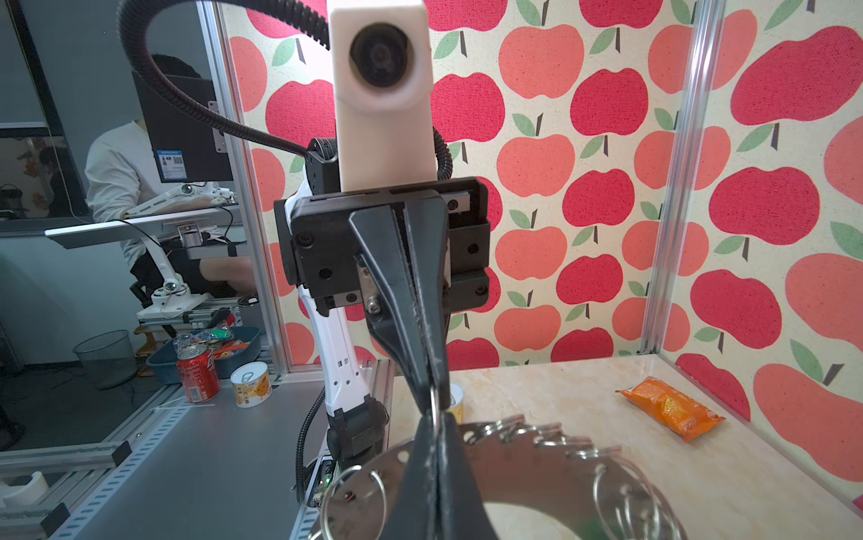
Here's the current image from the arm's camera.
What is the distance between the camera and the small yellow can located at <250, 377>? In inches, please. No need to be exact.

Roughly 27 in.

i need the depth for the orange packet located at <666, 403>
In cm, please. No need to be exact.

Its depth is about 59 cm.

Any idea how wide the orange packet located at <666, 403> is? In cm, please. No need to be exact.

Close to 7 cm.

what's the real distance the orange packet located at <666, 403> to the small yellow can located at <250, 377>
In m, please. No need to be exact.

0.88 m

